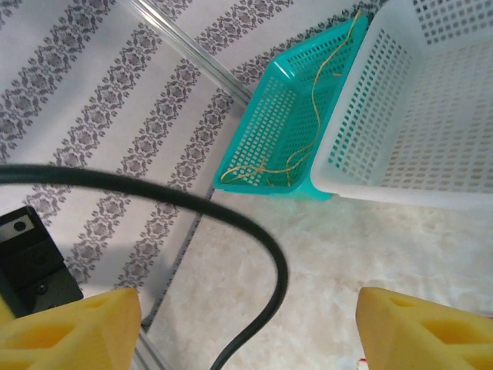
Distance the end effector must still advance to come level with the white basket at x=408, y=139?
367 mm
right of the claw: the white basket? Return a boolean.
True
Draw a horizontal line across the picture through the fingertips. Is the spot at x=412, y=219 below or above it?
Above
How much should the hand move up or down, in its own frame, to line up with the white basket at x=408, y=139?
57 mm down
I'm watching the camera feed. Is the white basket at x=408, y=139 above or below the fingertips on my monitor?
Above
